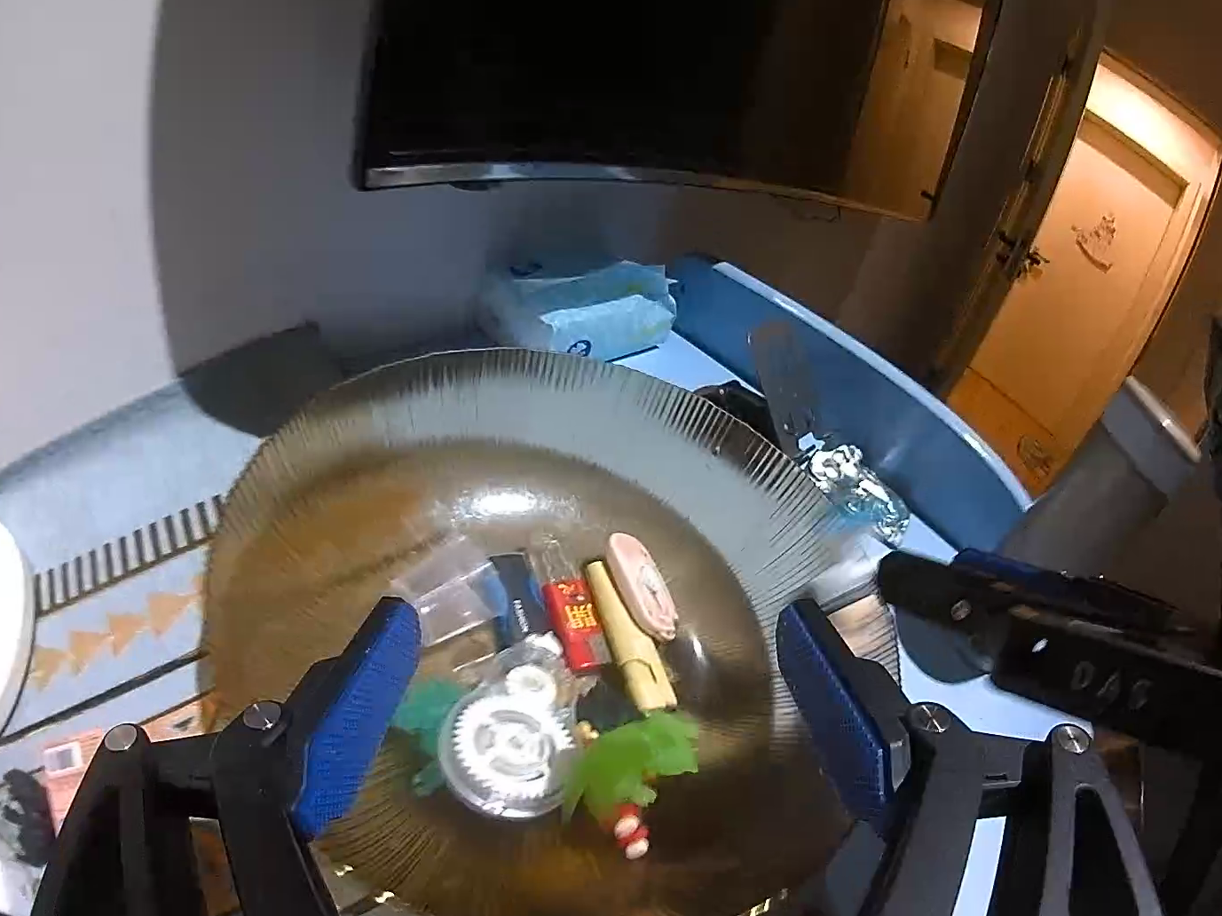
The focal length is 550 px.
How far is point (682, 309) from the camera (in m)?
0.485
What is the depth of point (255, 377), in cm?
29.5
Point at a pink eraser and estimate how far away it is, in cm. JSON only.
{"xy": [635, 572], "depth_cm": 24.7}
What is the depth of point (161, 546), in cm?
21.4
